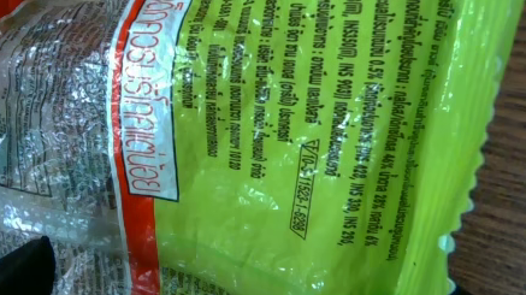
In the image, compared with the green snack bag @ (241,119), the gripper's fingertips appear lower.
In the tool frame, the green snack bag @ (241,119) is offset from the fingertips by 1 centimeter right, 4 centimeters up and 0 centimeters back.
